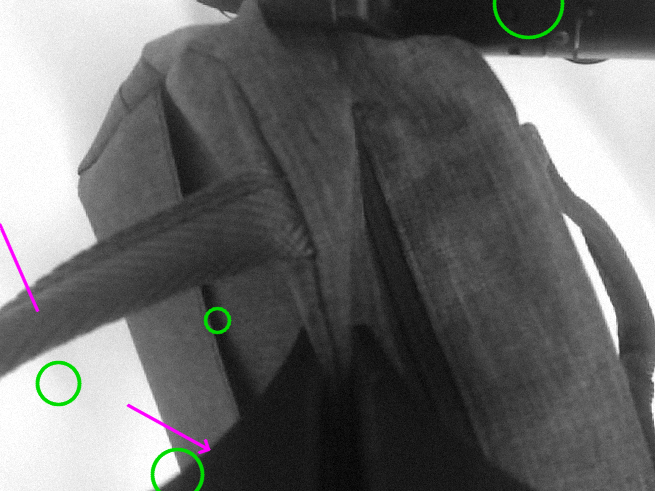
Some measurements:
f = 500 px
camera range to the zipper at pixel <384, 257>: 0.105 m
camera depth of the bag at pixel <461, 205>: 0.107 m
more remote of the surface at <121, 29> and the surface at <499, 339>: the surface at <121, 29>
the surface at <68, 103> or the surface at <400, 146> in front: the surface at <400, 146>
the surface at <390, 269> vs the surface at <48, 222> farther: the surface at <48, 222>
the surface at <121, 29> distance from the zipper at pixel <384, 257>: 0.207 m
